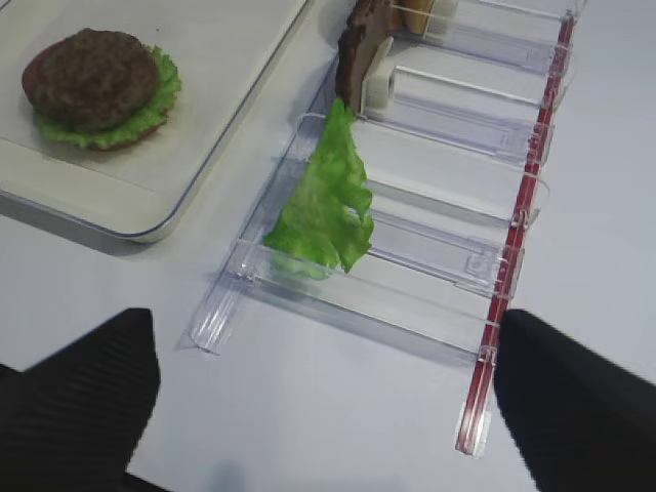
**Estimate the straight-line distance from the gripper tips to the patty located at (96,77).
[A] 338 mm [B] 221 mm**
A

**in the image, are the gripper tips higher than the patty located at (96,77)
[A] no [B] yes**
A

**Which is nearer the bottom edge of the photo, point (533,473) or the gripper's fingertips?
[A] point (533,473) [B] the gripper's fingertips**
A

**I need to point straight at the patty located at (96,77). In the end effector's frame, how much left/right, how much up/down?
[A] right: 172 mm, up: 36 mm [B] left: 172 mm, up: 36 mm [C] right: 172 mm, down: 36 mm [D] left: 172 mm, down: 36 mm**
B

